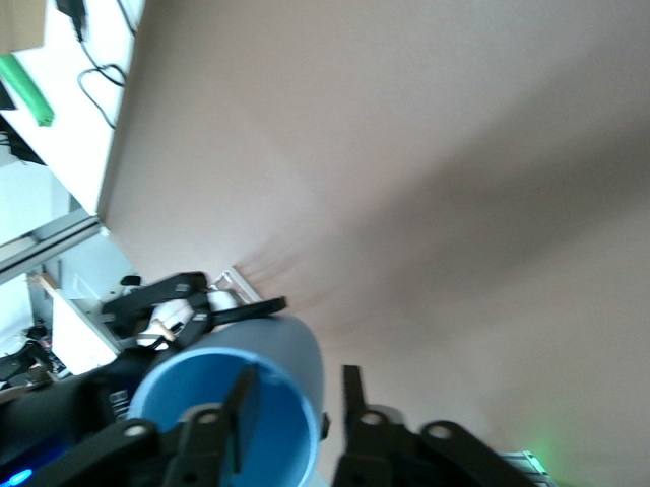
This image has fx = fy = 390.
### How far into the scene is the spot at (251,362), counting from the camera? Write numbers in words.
seventeen centimetres

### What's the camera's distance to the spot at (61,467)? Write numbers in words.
ten centimetres

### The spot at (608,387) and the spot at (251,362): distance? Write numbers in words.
fifty-one centimetres

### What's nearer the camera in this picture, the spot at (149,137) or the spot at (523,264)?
the spot at (523,264)

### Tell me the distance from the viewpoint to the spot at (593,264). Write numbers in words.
forty-two centimetres

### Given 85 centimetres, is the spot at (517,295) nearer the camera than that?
yep

